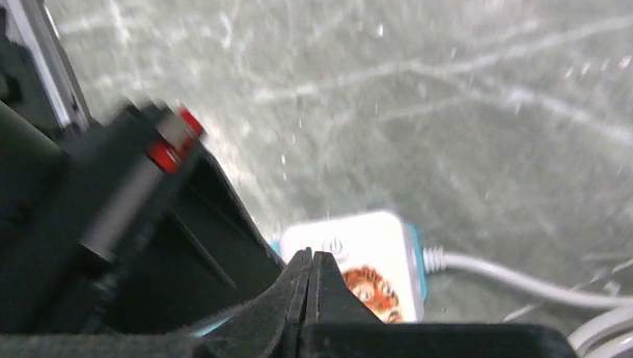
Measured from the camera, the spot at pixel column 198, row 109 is 12.6 inches away.
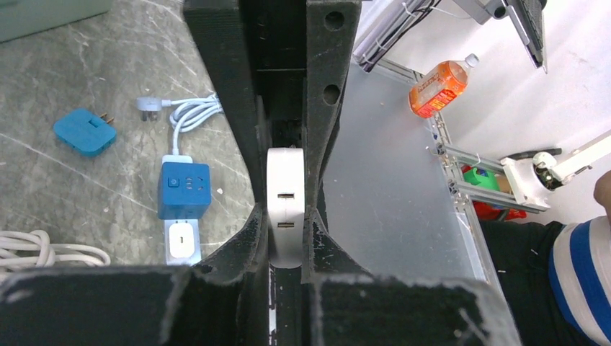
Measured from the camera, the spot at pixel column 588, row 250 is 33.2 inches away.
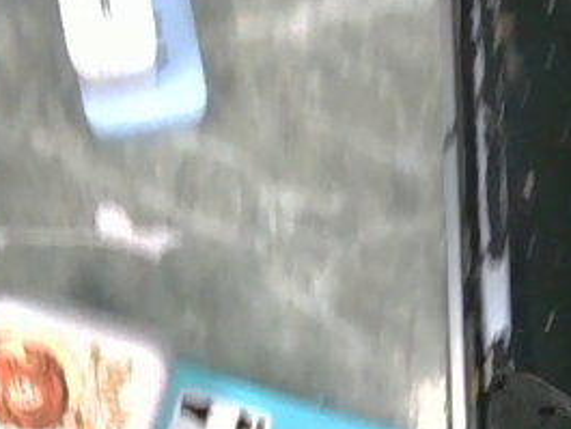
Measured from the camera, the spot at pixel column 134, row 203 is 13.9 inches away.
